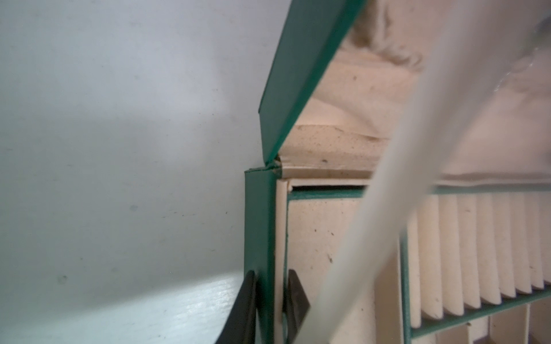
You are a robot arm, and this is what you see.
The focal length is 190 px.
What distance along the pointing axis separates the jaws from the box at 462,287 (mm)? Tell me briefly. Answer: About 23 mm.
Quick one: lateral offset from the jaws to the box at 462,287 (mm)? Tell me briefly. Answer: 133 mm to the right.
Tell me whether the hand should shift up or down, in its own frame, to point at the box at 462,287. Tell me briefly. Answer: It's down.
